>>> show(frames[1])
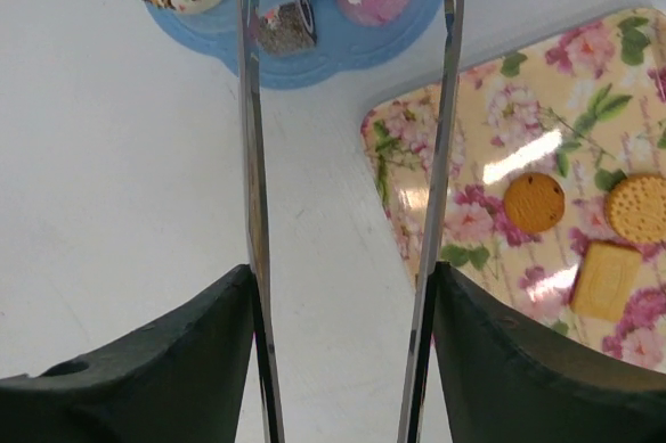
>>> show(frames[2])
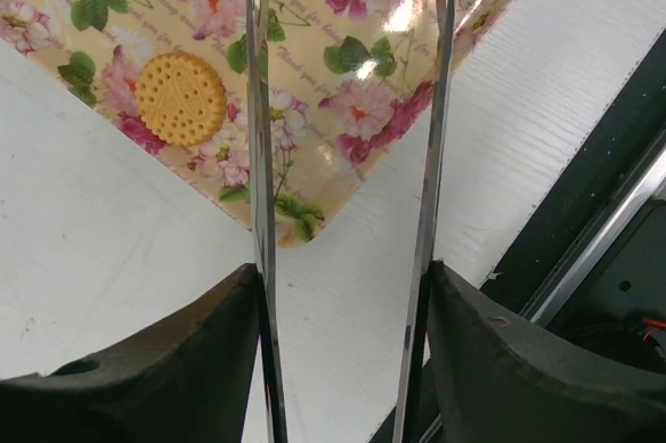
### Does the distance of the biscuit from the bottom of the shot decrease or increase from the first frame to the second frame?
increase

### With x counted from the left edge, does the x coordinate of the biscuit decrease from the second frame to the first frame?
no

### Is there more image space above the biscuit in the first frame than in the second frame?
yes

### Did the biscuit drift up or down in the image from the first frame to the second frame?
up

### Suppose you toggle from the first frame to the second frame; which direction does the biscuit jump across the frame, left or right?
left

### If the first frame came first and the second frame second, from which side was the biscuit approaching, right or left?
right

